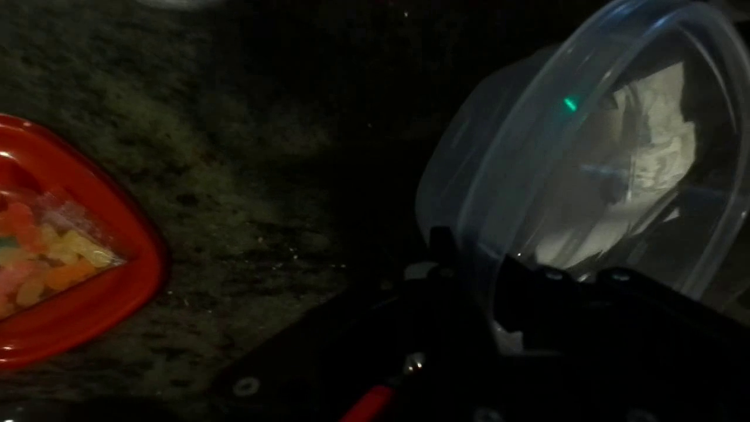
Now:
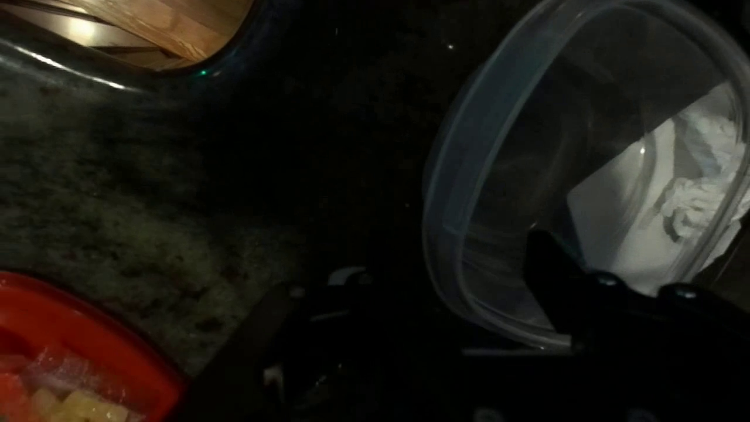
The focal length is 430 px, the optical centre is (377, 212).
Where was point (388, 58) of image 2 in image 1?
out of view
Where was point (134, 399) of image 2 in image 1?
[118, 247]
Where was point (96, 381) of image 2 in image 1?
[89, 224]
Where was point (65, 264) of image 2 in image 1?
[73, 123]
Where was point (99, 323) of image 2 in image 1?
[96, 177]
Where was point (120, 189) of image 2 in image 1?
[124, 67]
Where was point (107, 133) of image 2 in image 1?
[117, 17]
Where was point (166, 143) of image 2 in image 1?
[166, 34]
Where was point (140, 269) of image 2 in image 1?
[134, 140]
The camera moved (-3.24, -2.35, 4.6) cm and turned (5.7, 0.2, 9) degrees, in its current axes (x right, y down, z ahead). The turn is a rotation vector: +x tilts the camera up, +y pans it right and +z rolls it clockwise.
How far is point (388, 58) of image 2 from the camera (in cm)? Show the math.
Match in image 1: out of view, so can't triangulate
Estimated depth ≈ 22.7 cm
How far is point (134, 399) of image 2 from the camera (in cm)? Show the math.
Match in image 1: (118, 247)
Lens distortion: small
With the camera's turn undone = (118, 247) rotated by (-5.7, -0.2, -9) degrees = (124, 332)
Shift in y = 332 - 399 = -67 px
Pixels from centre = 332 - 212 = 120 px
Depth = (focal length · move down - pixels from centre · move ahead) / shift = (430 · (-2.35) - 120 · 4.6) / (-67) = (-1010.5 - 552) / (-67) = -1562.5 / (-67) = 23.3 cm
